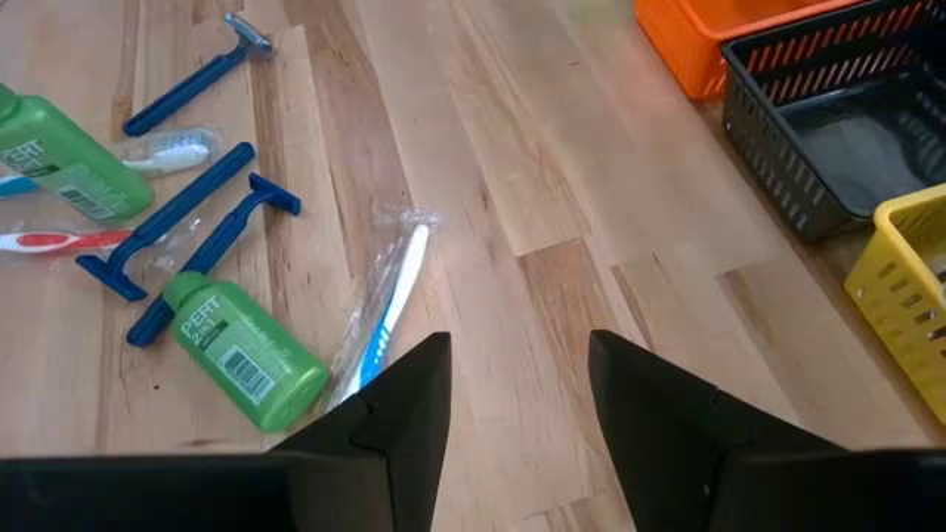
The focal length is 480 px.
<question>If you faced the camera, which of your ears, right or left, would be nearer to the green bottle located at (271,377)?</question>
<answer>Right</answer>
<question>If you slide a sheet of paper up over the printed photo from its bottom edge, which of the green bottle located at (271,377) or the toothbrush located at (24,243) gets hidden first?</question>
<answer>The green bottle</answer>
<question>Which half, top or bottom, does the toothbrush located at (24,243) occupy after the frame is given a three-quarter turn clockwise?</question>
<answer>Bottom</answer>
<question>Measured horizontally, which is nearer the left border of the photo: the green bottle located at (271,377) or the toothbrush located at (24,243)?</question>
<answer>The toothbrush</answer>
